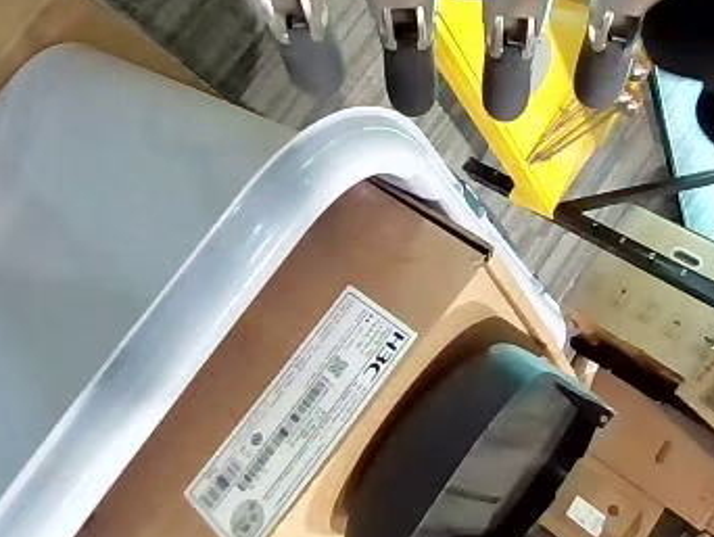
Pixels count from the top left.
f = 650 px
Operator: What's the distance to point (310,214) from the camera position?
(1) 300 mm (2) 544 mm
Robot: 1
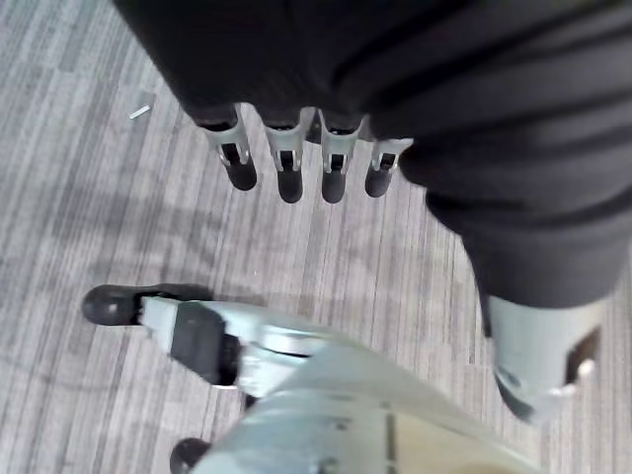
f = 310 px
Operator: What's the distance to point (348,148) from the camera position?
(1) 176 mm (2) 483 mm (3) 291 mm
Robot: 1
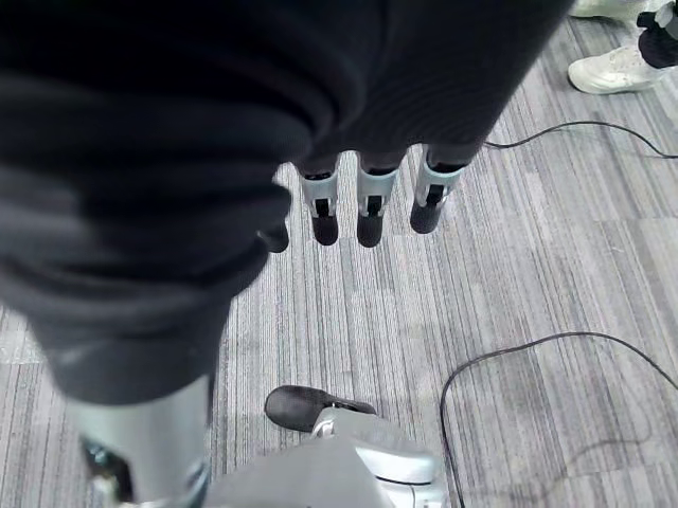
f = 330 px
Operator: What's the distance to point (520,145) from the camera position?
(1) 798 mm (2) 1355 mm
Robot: 1
